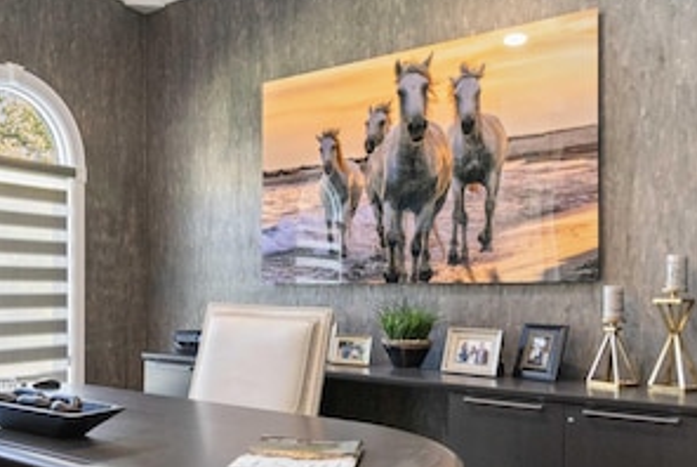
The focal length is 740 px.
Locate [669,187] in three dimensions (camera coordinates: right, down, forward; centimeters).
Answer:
(128, -16, 330)

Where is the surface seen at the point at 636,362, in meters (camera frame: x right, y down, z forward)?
(1.18, 0.55, 3.25)

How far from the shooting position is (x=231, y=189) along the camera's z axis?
452 cm

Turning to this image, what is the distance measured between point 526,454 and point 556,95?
1.59 metres

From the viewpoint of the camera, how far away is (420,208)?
3.83 metres

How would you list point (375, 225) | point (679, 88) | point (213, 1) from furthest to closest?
1. point (213, 1)
2. point (375, 225)
3. point (679, 88)

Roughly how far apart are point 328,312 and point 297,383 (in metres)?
0.26

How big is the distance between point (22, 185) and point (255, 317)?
2.30m

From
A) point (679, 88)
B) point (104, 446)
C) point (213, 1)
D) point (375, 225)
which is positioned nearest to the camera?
point (104, 446)

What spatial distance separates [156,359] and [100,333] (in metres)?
0.71

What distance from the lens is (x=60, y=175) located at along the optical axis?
171 inches

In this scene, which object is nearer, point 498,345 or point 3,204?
point 498,345

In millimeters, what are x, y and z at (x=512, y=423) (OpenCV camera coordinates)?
(636, 758, 2972)

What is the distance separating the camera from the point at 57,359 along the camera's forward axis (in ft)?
14.0

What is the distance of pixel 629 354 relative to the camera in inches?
128

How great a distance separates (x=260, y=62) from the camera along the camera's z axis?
4.49 m

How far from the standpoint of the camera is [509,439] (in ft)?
9.74

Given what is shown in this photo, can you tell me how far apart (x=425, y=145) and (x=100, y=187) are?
2.09 m

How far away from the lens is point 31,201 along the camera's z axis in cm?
423

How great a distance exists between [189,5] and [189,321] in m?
2.00

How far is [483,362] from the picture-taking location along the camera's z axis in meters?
3.45

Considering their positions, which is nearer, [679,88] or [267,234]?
[679,88]

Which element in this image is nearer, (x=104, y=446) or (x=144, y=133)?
(x=104, y=446)
